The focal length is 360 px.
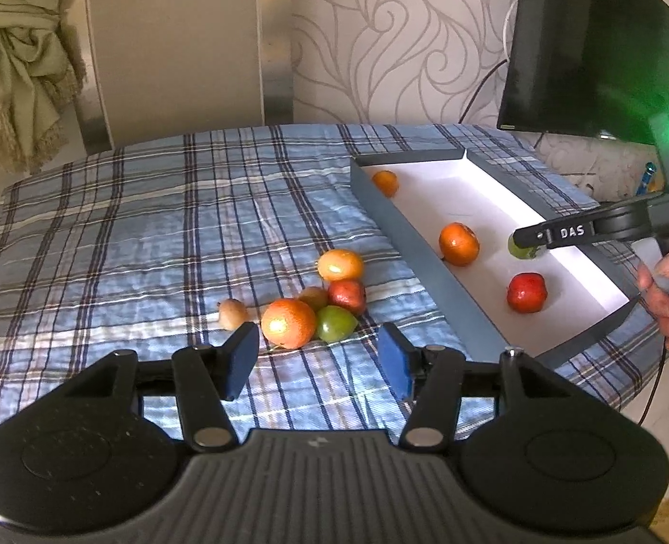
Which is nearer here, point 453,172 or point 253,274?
point 253,274

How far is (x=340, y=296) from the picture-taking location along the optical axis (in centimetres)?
27.2

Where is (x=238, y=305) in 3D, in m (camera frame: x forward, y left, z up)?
(0.264, 0.072, -0.026)

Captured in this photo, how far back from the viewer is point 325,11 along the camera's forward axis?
1.727 ft

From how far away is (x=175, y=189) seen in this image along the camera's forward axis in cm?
41.6

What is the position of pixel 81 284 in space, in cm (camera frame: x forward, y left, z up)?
(29.0, 24.8, -1.7)

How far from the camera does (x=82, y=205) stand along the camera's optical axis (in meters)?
0.39

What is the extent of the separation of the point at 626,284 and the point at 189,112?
0.67 m

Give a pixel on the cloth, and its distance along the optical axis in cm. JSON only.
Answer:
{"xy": [288, 242], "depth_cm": 34.9}

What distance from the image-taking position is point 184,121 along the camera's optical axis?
55.3 centimetres

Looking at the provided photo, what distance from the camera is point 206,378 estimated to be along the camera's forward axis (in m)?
0.08

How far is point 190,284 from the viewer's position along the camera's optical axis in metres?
0.30

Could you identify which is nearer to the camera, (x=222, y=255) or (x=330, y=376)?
(x=330, y=376)

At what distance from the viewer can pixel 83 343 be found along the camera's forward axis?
0.793ft

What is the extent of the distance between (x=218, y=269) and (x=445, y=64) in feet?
2.15

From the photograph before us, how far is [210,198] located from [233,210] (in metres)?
0.04

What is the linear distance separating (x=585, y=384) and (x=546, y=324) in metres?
0.07

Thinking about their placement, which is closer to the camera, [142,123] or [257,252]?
[257,252]
